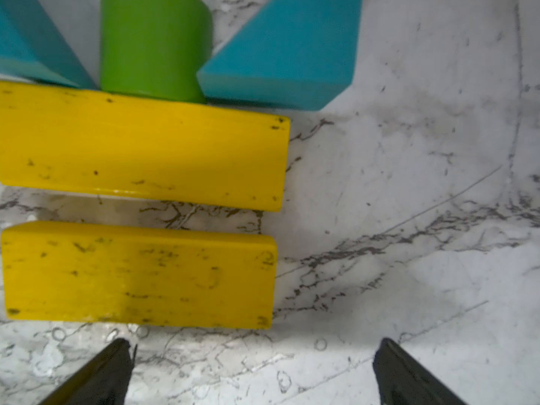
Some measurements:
Query: If you scatter-plot the objects' pixel coordinates on matplotlib's default y-up axes without inverting them, which of the yellow bar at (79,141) or the green stub is plotted higher?
Result: the yellow bar
Query: Assuming grippers parked at each side edge of the image and the closer one picks things up, will the left gripper pick up the yellow bar?
Result: yes
Query: If objects were handed over in order from the top of the image to the bottom, which of the yellow bar or the green stub would be handed over first?
Result: the green stub
Query: Suppose another picture is butted against this photo's right edge. Is the green stub nearer that shared border than the opposite edge?
Result: no
